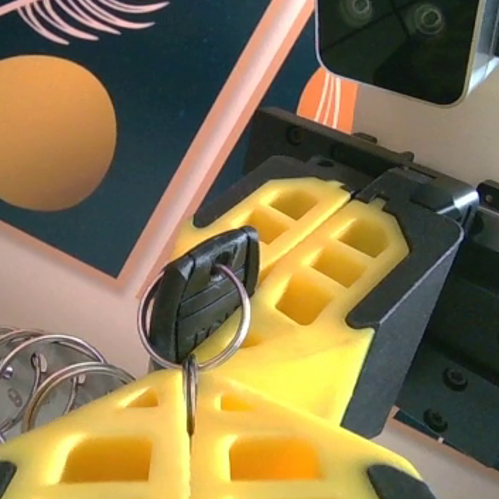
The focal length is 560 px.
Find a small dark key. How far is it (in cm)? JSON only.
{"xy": [195, 301], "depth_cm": 10.2}
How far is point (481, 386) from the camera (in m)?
0.145
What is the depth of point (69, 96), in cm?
60.7
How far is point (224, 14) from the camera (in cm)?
57.2
